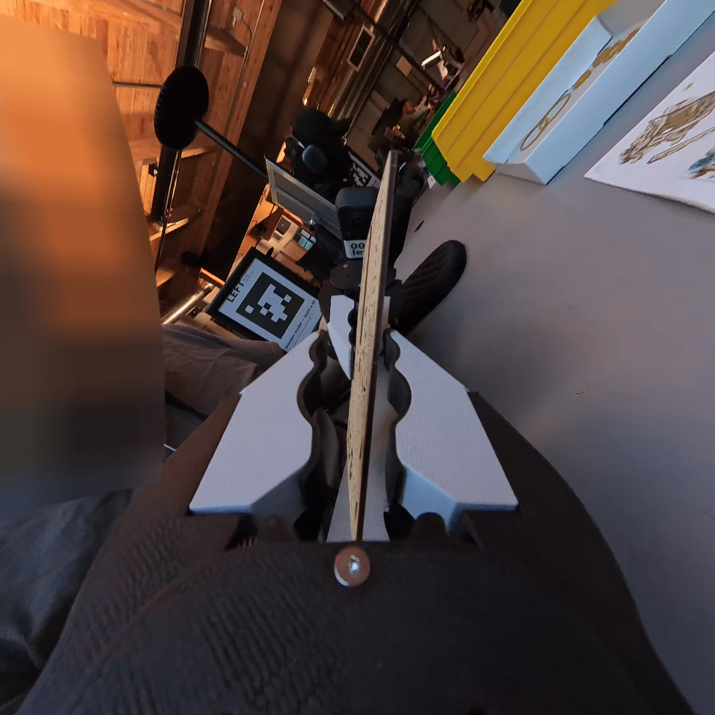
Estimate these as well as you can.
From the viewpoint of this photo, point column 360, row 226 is 30.4 centimetres away.
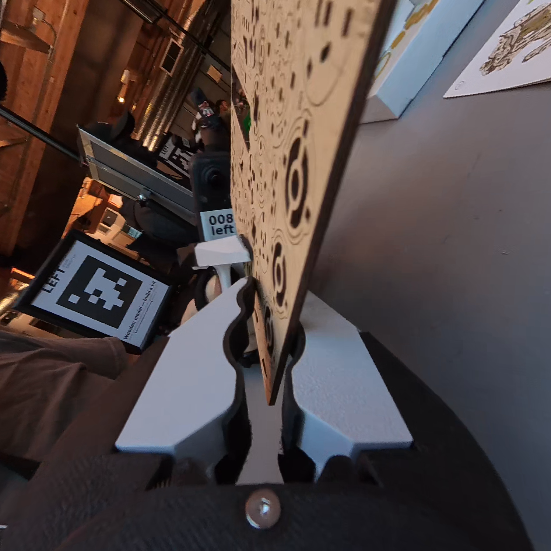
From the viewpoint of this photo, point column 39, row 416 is 26.3 centimetres away.
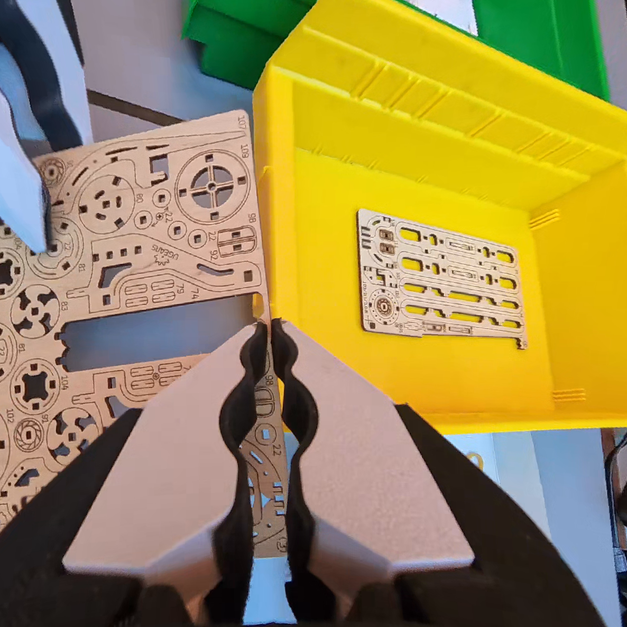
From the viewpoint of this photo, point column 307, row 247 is 29.3 centimetres away.
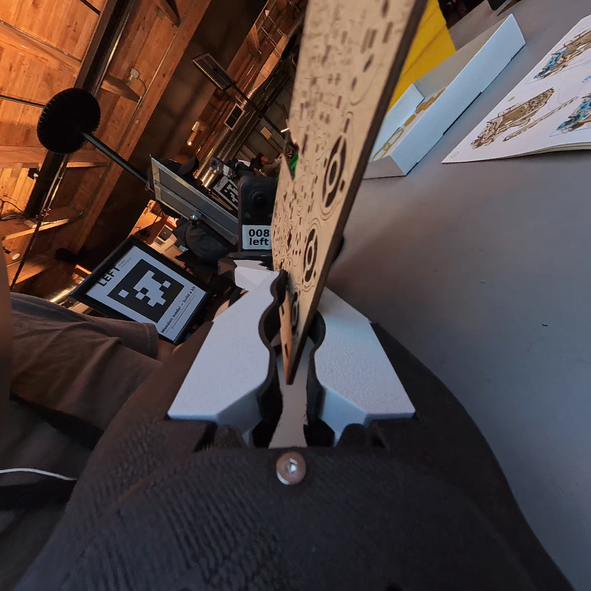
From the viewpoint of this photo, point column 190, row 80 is 419.4 centimetres away.
